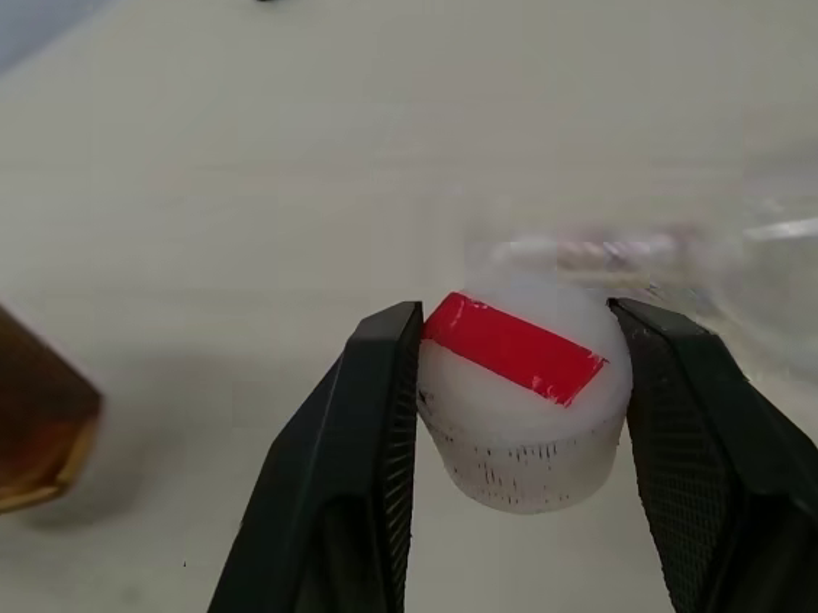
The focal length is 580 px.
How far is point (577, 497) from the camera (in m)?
0.092
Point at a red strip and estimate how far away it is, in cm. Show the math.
Position in the image: (518, 344)
Edges: (434, 312), (586, 382)
Apparent span = sqrt((586 - 434)^2 + (382 - 312)^2) = 167 px
Actual span ≈ 2.6 cm
Distance from the camera = focal length * actual span / apparent span = 580 * 2.6 / 167 = 9.0 cm
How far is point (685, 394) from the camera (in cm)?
6.8
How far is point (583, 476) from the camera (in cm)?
8.7
